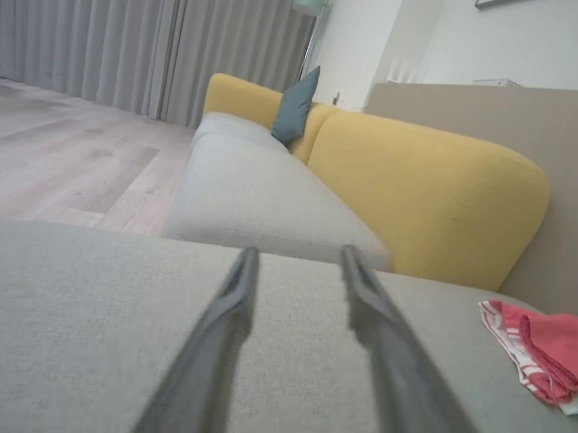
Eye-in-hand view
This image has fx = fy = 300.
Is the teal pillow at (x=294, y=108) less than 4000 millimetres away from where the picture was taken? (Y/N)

Y

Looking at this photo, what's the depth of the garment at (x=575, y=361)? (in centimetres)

The depth is 33.8 centimetres.

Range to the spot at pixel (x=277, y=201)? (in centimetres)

76.6 centimetres from the camera.

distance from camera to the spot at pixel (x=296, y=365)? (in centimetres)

Close to 27.2 centimetres.

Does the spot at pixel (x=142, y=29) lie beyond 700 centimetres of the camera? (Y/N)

N

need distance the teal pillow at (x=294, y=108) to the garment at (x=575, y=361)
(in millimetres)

Looks like 1819 millimetres.

